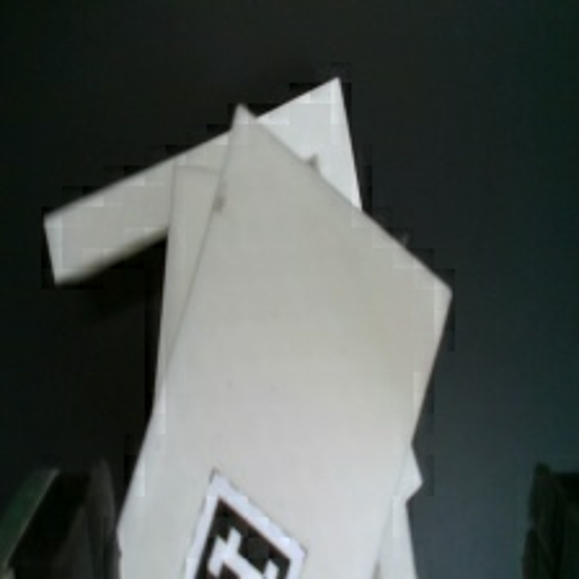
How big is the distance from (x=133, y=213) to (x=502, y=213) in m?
0.235

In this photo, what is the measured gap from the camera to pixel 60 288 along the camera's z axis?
0.827ft

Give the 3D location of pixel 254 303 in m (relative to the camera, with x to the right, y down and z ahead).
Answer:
(-0.009, 0.003, 0.097)

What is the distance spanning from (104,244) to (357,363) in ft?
0.572

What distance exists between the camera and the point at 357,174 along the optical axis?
0.267m

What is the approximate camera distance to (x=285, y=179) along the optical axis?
0.098 m

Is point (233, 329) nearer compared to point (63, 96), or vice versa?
point (233, 329)

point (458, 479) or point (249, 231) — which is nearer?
point (249, 231)

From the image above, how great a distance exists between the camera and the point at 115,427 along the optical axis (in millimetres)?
256

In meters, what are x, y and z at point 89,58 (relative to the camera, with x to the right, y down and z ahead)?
(-0.126, -0.078, 0.252)

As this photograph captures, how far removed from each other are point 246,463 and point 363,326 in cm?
3.4

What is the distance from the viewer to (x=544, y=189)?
0.278 m

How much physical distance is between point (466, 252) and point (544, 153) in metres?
0.066

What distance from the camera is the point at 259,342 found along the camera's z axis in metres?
0.098

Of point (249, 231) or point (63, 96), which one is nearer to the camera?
point (249, 231)

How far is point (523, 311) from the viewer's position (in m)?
0.278

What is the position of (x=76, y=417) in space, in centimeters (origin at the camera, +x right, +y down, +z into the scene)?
(-13.5, 4.6, 25.4)

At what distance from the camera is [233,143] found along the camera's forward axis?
0.097 metres

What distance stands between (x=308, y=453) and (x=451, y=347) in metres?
0.202

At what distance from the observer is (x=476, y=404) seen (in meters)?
0.275

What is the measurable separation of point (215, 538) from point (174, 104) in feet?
0.640
